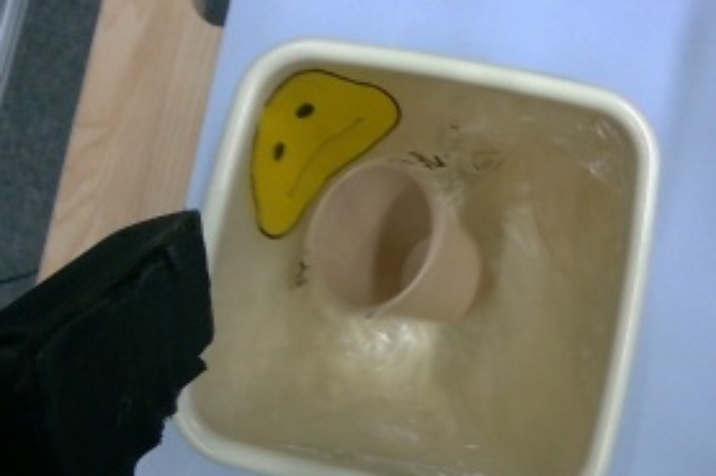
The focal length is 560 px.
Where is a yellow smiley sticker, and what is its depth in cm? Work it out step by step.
Position in the image: (328, 117)
Edges: (253, 189), (358, 83)
Span in the image = √((358 - 253)² + (189 - 83)²) = 149 px
Actual span ≈ 6.1 cm
Distance from the camera = focal length × actual span / span in the image = 560 × 6.1 / 149 = 22.9 cm
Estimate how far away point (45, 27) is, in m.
1.029
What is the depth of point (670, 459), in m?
0.330
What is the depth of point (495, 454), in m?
0.237
